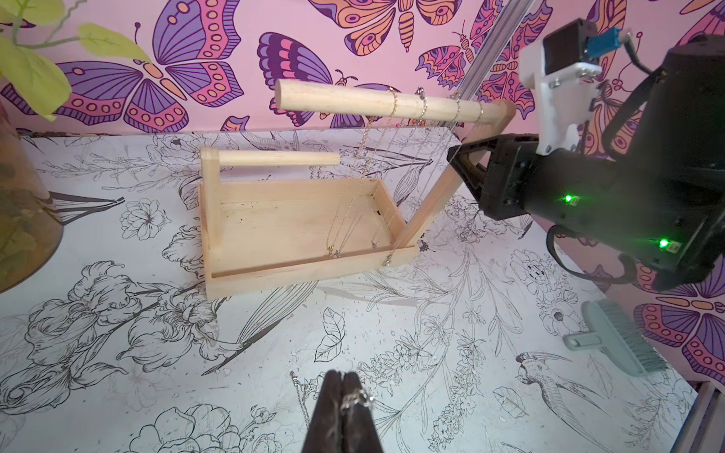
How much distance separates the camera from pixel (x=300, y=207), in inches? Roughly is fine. 18 inches
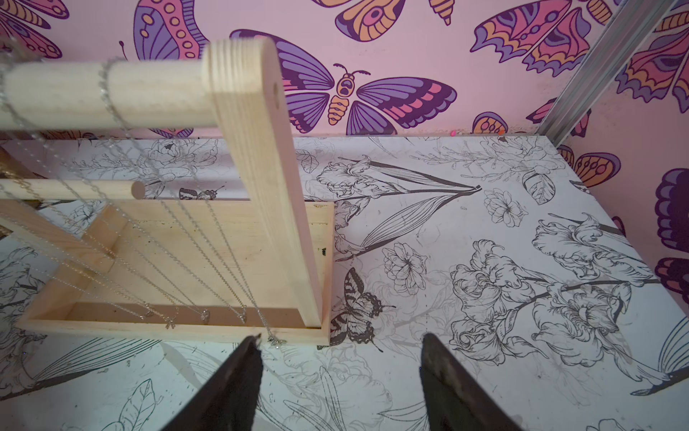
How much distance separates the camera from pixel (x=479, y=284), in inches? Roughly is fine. 11 inches
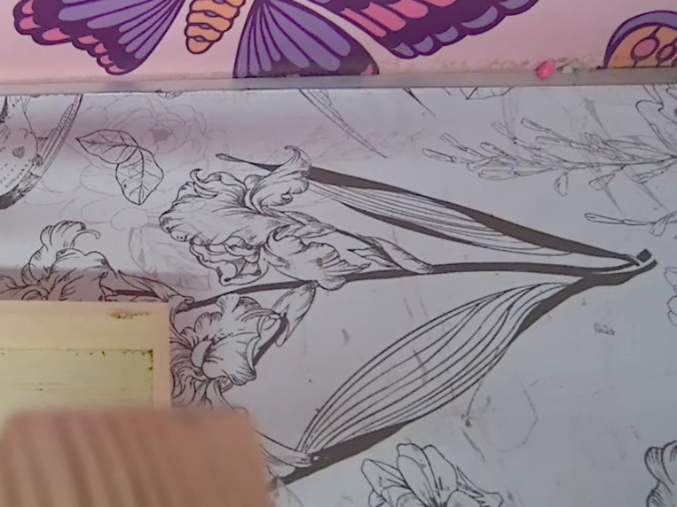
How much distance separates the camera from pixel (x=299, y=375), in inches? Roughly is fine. 12 inches
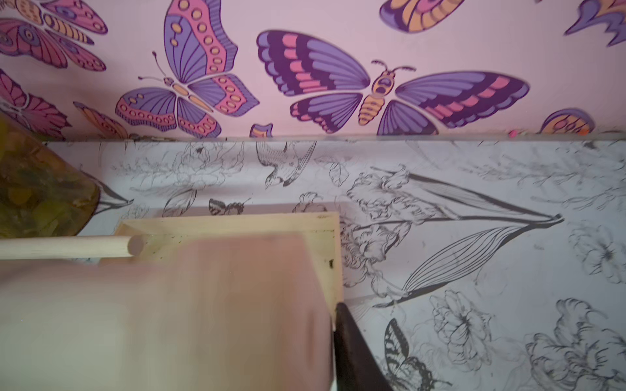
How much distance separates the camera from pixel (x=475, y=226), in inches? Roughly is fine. 11 inches
